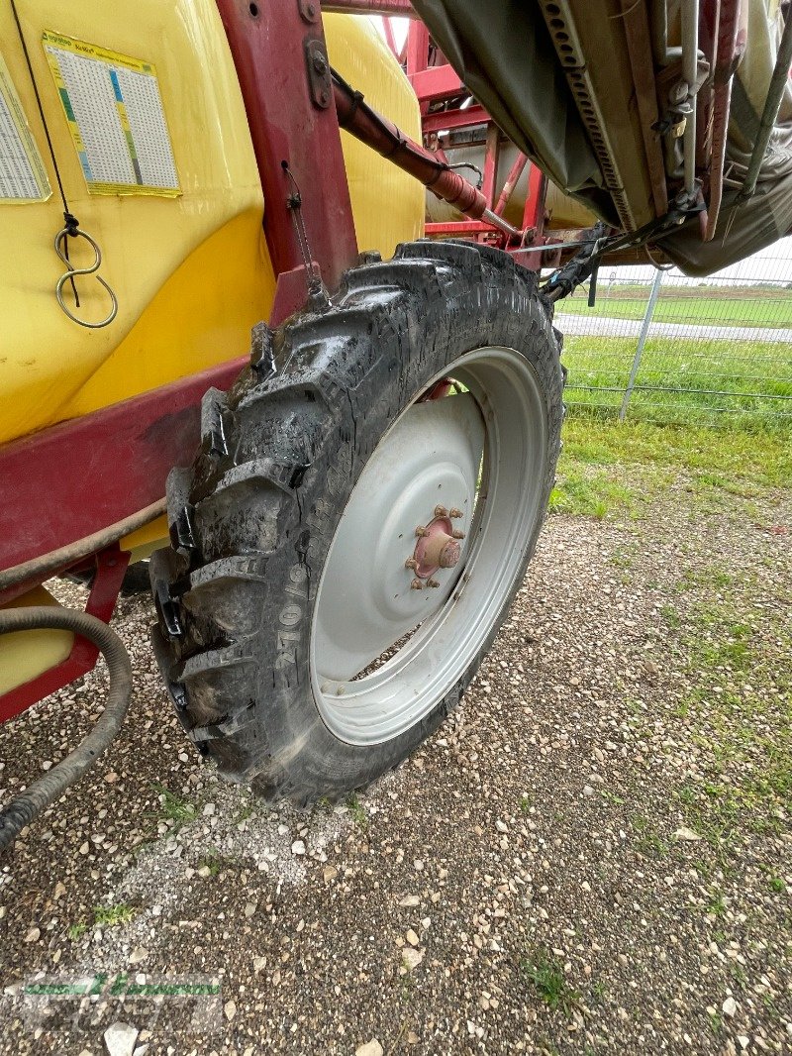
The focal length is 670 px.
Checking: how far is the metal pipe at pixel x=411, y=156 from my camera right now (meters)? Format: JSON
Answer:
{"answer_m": 2.41}
